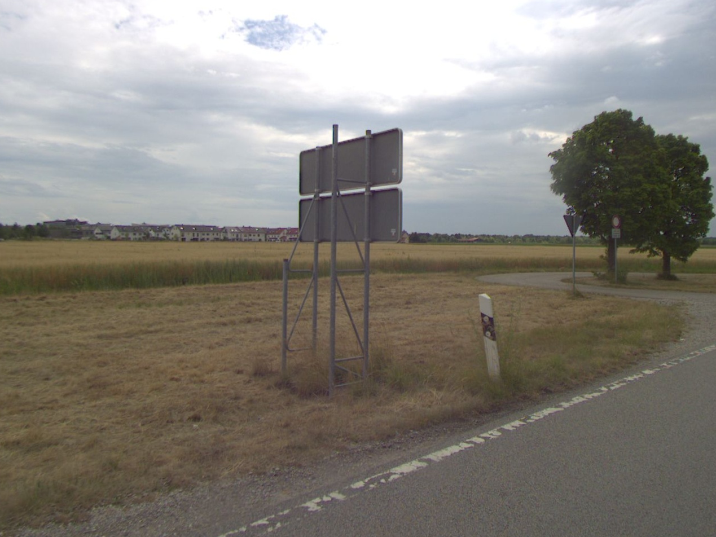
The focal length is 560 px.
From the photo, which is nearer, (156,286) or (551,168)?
(156,286)

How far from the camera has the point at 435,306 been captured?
1498cm

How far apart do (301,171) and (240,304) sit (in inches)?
276

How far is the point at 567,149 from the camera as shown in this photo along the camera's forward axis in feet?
93.0

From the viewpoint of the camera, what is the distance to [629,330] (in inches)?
383

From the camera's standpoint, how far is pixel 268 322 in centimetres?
1169

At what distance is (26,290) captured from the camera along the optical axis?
1641 cm

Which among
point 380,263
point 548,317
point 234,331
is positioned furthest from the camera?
point 380,263

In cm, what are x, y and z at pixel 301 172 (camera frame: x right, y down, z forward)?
(-80, -129, 778)

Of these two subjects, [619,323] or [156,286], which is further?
[156,286]

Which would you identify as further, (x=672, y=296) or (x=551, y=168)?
(x=551, y=168)

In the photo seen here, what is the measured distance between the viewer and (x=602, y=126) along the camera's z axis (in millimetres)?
28279

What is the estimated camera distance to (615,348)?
8168 mm

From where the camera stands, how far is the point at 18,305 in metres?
13.9

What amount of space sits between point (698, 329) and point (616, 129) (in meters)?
19.3

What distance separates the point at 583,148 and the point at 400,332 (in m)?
20.6

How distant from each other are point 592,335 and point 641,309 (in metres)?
5.05

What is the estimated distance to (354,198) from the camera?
6.96m

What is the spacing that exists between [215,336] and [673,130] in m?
31.1

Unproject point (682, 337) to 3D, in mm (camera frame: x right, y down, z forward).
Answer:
(5551, 1127, 9740)

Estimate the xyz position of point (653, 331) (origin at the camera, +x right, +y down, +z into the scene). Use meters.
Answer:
(5.38, 1.11, 10.36)

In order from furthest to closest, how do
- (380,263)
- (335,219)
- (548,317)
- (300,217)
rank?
(380,263) > (548,317) > (300,217) > (335,219)

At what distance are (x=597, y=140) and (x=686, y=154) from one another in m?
8.33
